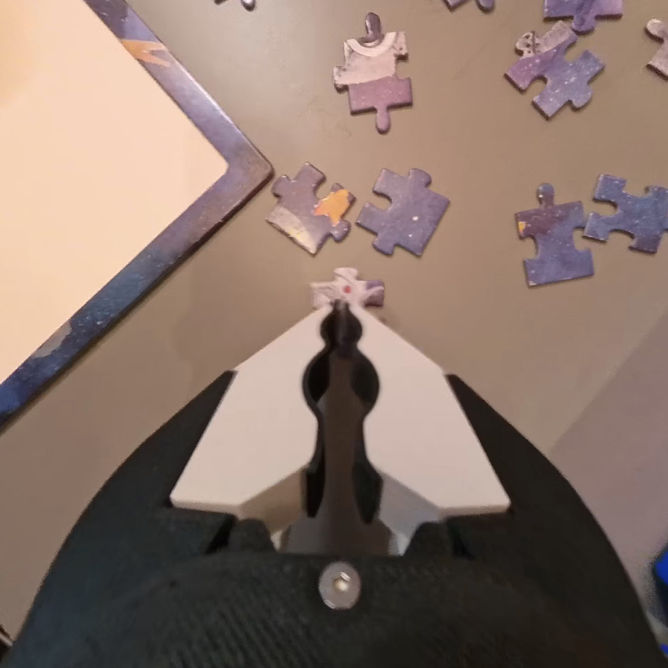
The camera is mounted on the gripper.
Say whether the point at (354, 547) sits closer to the lens than the point at (118, 661) does. Answer in JSON.
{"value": false}
Could you check if the point at (156, 416) is closer to the camera than 0.3 m? Answer in JSON.
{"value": true}
depth check: the point at (120, 489) beyond the point at (661, 144)? Answer in JSON.
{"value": false}
Say the depth of the point at (340, 518). Report lengths in metres. Answer in JSON.
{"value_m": 0.159}
Can you tell how far the point at (367, 375) is from the camera? Report lengths in metres. Answer in JSON.
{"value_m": 0.100}
